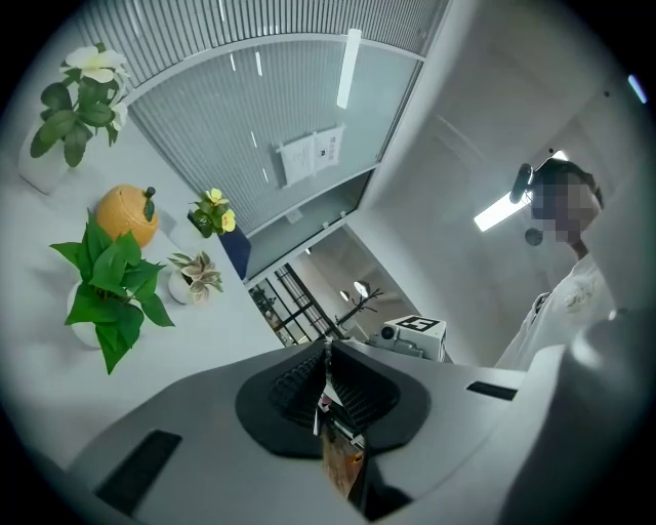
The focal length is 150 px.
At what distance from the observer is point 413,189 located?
205.0 centimetres

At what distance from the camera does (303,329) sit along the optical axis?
8.192 ft

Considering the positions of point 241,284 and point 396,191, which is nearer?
point 241,284

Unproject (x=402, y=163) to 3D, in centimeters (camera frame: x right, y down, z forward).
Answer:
(103.8, -140.0, 177.0)

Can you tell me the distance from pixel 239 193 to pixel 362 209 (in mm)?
2038

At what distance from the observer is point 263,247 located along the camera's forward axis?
2.066 meters

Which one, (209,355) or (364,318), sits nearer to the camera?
(209,355)

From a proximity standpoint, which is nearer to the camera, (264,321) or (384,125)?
(264,321)

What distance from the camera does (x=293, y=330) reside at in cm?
247.9

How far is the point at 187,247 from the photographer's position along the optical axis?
0.978ft

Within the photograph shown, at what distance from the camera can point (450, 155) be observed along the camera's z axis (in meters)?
1.320

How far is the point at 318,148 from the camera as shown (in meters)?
0.882

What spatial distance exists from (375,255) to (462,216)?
54.89 inches

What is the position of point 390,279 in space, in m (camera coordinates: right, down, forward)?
(1.021, 0.222, 2.374)

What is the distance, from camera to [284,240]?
7.002 ft

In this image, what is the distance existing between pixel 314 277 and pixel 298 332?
5.187 feet

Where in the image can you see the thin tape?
(326,398)

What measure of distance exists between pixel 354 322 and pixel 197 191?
13.339 feet
